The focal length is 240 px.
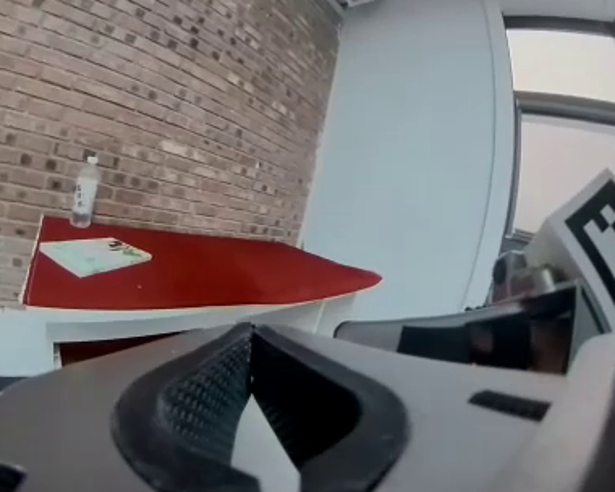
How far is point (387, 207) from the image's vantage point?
55.39 inches

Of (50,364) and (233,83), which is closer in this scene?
(50,364)

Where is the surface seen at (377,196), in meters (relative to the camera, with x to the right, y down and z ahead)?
(0.419, -0.280, 1.438)

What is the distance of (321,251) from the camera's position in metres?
1.620

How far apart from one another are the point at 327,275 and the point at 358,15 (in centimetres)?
199.3

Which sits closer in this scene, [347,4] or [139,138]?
[139,138]

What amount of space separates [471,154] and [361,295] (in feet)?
3.166

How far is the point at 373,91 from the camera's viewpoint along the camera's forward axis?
1438mm

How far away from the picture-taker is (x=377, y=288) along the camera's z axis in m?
1.422

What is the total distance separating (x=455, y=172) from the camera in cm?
121.3

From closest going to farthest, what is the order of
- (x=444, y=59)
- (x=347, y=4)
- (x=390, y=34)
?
(x=444, y=59), (x=390, y=34), (x=347, y=4)

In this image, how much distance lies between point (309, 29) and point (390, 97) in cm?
70.3

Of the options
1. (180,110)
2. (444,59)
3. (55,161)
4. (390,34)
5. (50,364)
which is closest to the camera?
(50,364)

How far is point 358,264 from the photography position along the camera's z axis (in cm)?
148.6

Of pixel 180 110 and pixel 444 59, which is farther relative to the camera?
pixel 444 59

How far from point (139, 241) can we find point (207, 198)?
1.524 ft

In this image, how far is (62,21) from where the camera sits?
321 millimetres

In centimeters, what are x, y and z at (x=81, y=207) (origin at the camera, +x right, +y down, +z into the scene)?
(-66.5, -9.2, 52.7)

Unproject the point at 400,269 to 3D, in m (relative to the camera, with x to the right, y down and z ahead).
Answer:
(0.507, 0.133, 1.362)

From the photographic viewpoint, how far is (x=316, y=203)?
165.4 cm

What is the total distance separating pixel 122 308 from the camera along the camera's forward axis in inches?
11.76

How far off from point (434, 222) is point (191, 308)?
1256 millimetres

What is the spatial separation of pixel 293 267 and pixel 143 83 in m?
0.908
